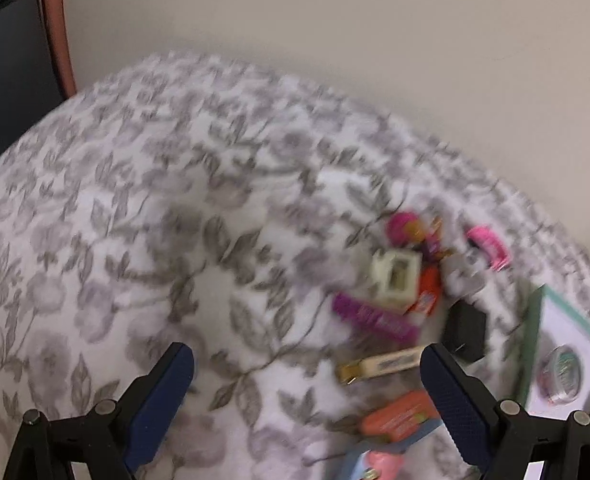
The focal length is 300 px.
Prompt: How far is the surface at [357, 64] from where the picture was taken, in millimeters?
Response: About 445 mm.

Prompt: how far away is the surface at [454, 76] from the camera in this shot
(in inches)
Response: Roughly 14.5 in from the viewpoint.

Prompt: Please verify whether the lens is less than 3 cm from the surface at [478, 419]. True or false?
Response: False

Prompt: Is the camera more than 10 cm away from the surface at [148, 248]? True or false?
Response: True

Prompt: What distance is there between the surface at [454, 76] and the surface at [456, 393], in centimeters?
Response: It comes to 47.6 cm.

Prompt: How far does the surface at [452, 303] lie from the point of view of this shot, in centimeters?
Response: The surface at [452, 303] sits about 26.9 cm away.

